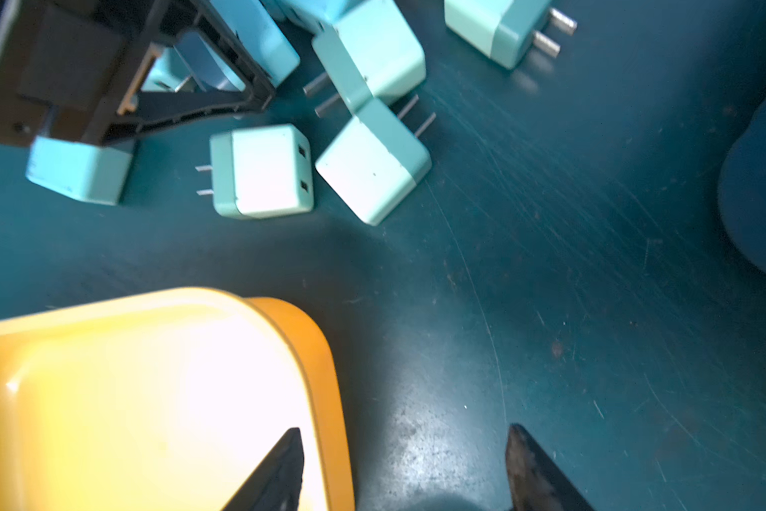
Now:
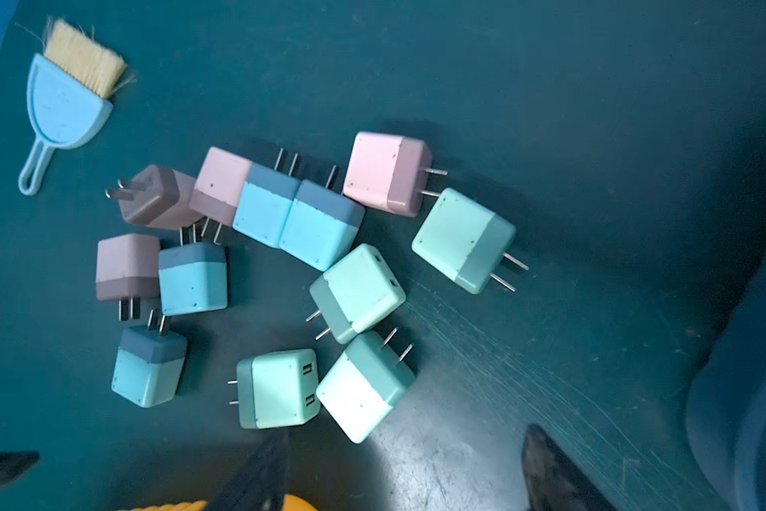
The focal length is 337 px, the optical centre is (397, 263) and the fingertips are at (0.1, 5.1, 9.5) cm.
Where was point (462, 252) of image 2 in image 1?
out of view
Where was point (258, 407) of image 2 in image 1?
[240, 184]
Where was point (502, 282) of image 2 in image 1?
[546, 41]
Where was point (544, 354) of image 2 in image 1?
[576, 138]
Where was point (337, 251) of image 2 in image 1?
out of view
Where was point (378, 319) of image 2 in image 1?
[395, 90]
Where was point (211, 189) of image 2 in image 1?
out of view
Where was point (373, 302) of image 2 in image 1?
[395, 54]
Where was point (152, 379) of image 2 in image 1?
[90, 164]
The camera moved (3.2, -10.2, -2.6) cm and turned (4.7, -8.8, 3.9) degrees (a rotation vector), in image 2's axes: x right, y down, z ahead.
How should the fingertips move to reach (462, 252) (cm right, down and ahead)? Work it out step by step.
In image 1: out of view, so can't triangulate
Depth: about 18.4 cm
Right of the camera = (x - centre x) * depth / focal length = (462 - 397) * 18.4 / 337 = 3.5 cm
Down from the camera = (y - centre y) * depth / focal length = (252 - 263) * 18.4 / 337 = -0.6 cm
Offset = (right, down, depth) - fingertips = (3.5, -0.6, 18.4) - (0.1, 5.1, 9.5) = (3.4, -5.7, 8.9) cm
If I closed now, would that point be between the fingertips? no
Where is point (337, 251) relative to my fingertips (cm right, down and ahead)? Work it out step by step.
In image 1: out of view, so can't triangulate
Depth: about 21.0 cm
Right of the camera = (x - centre x) * depth / focal length = (337 - 397) * 21.0 / 337 = -3.7 cm
Down from the camera = (y - centre y) * depth / focal length = (251 - 263) * 21.0 / 337 = -0.7 cm
Offset = (right, down, depth) - fingertips = (-3.7, -0.7, 21.0) - (0.1, 5.1, 9.5) = (-3.8, -5.8, 11.5) cm
If I closed now, would that point be between the fingertips? no
